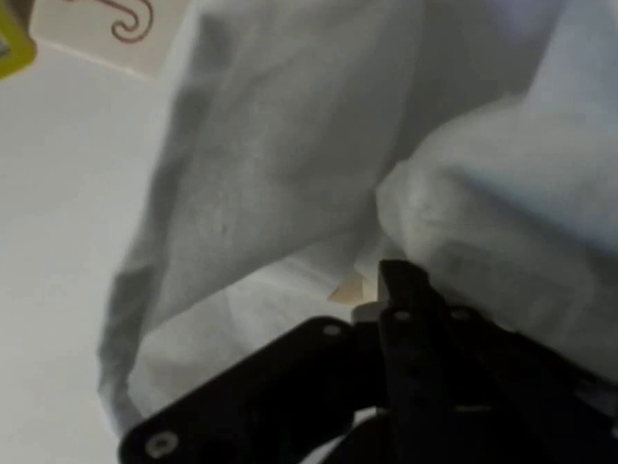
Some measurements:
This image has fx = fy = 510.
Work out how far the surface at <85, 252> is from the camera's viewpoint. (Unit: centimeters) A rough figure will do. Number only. 19
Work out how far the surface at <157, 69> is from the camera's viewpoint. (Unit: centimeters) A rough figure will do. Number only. 13
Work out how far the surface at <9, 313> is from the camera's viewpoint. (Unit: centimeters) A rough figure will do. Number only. 20
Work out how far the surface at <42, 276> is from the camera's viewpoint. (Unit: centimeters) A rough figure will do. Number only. 19
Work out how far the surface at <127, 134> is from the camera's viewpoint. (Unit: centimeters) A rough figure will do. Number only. 17
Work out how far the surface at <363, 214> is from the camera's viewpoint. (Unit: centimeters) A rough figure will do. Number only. 19
